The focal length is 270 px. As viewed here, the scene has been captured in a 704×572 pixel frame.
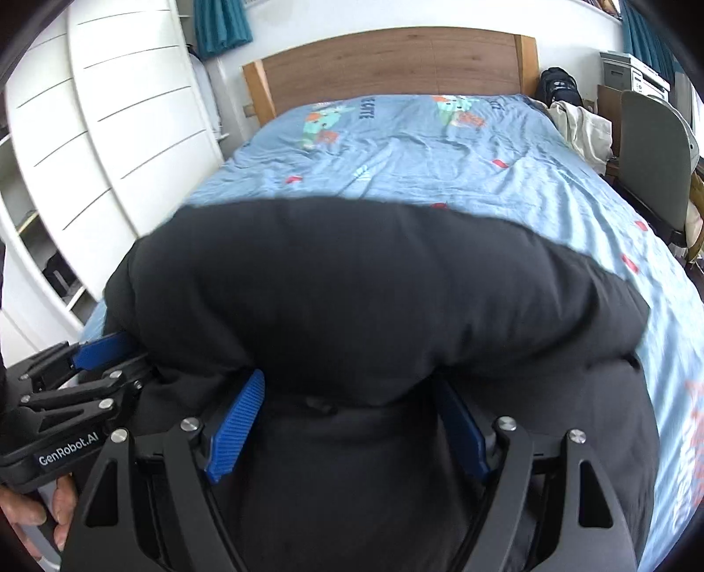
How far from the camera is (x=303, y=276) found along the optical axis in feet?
0.308

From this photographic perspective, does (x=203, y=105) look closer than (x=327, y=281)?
No

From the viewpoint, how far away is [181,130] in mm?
983

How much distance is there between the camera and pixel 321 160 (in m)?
0.730

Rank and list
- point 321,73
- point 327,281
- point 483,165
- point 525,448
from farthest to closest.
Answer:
point 321,73 > point 483,165 > point 327,281 > point 525,448

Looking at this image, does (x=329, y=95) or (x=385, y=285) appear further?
(x=329, y=95)

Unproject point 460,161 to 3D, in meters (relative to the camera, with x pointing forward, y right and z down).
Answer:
(0.567, 0.275, -0.335)

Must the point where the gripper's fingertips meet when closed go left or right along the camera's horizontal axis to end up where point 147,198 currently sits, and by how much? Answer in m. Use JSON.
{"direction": "left", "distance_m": 0.891}

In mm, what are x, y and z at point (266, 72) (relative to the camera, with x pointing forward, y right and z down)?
(1055, -450, -1232)

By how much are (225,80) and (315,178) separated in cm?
133.2

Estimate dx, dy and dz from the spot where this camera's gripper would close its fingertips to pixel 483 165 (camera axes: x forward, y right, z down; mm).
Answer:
(406, 322, -352)

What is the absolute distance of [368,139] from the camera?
2.633 feet

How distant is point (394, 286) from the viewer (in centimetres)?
9.4

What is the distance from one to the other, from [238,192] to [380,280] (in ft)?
2.494

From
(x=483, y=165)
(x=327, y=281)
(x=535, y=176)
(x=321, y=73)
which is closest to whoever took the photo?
(x=327, y=281)

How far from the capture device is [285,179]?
2.225 ft

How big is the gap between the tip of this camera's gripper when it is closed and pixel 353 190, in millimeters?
485

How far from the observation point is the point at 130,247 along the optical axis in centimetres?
86.1

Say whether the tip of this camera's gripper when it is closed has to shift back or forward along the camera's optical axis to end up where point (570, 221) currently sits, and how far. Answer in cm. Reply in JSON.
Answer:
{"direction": "forward", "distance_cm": 21.8}

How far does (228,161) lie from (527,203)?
113.9cm

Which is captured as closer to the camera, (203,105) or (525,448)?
(525,448)

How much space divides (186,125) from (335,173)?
1.064 meters

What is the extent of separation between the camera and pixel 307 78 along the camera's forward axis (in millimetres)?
1062

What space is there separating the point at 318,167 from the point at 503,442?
76.0cm

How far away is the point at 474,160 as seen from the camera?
1.829ft

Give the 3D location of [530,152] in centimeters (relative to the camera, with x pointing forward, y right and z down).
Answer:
(59.3, 55.1, -43.8)
